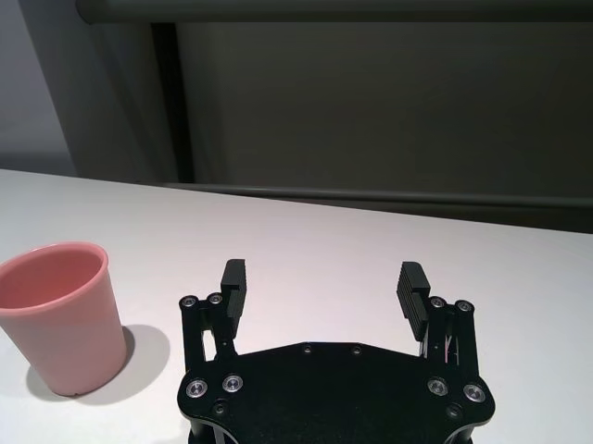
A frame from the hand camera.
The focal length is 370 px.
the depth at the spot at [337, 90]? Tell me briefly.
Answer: I'd estimate 33.4 inches.
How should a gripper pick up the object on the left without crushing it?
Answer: Close the jaws gently around its sides and lift it straight up.
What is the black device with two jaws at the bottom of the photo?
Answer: A robot gripper
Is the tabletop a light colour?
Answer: Yes, the tabletop is a light, whitish colour.
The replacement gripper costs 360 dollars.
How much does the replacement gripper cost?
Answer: The replacement gripper costs 360 dollars.
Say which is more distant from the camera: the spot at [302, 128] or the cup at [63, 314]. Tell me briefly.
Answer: The spot at [302, 128], it's more distant.
